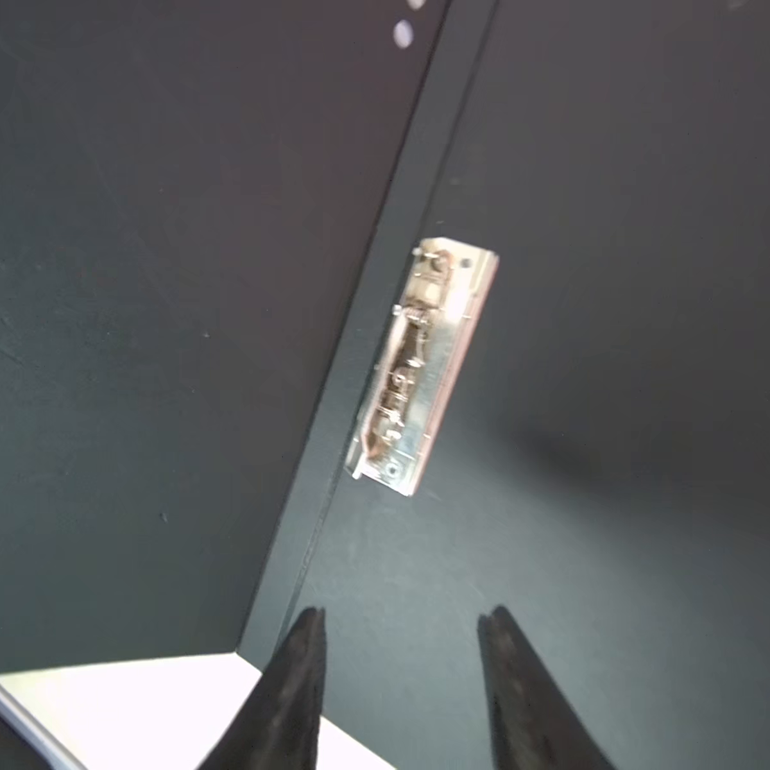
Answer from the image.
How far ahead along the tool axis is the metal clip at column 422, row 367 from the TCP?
That'd be 9.9 cm.
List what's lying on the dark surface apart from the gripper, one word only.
clip
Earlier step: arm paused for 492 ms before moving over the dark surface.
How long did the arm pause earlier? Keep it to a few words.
492 ms
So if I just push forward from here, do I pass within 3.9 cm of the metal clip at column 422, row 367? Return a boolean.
True
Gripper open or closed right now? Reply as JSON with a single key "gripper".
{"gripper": "open"}
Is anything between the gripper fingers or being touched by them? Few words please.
nothing visible
